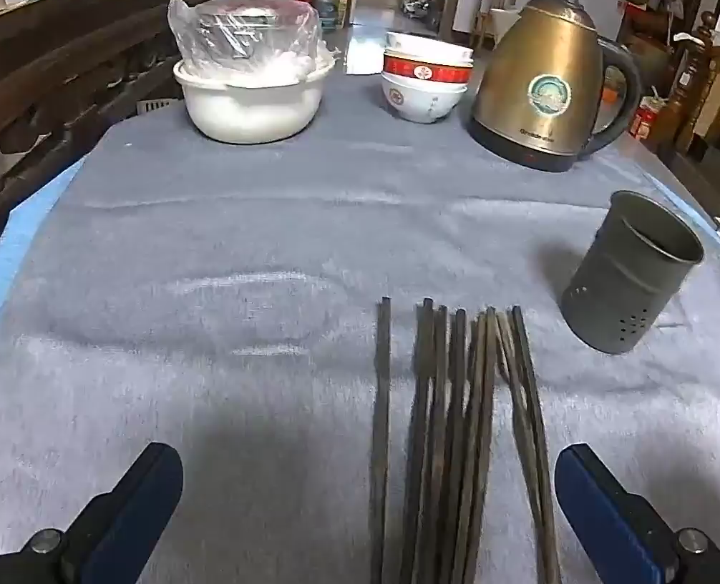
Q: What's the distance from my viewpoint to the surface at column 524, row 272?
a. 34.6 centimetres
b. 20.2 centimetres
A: a. 34.6 centimetres
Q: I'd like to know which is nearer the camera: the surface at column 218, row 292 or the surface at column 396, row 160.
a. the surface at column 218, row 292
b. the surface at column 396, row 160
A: a. the surface at column 218, row 292
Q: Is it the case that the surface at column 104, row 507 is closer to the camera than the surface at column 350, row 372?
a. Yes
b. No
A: a. Yes
